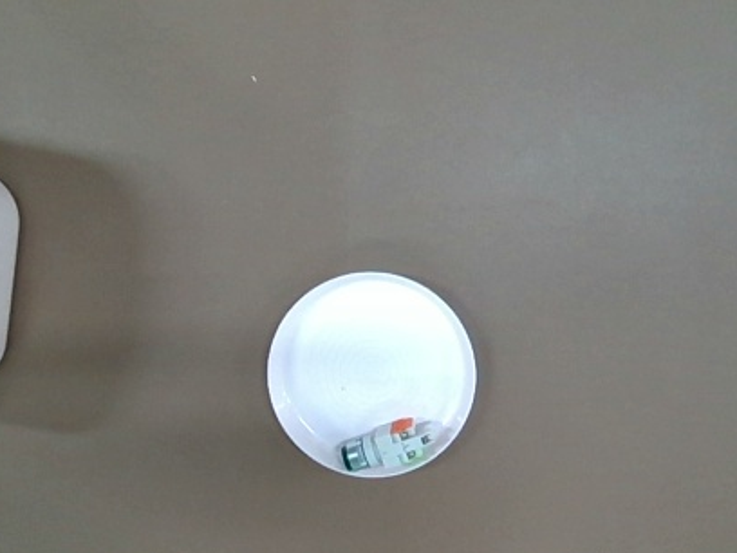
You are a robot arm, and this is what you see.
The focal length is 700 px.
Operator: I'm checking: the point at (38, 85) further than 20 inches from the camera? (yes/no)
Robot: yes
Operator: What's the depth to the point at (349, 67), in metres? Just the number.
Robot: 0.623
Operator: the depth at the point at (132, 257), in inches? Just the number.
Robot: 25.7
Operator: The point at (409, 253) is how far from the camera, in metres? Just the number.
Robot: 0.626
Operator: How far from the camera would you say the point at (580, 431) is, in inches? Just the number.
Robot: 24.3
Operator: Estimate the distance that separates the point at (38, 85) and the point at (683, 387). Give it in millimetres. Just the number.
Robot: 639
